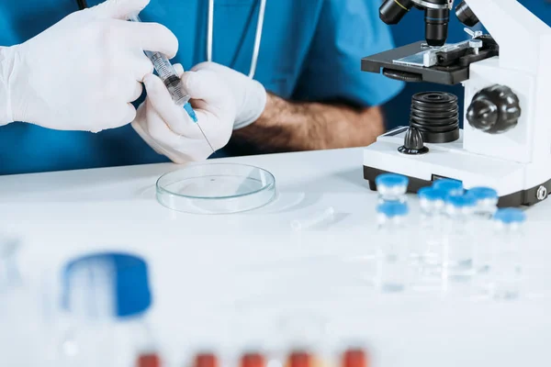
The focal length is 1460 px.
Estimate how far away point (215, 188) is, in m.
1.132
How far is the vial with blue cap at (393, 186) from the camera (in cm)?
100.2
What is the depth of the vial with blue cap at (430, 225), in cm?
101.0
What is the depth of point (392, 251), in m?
1.000
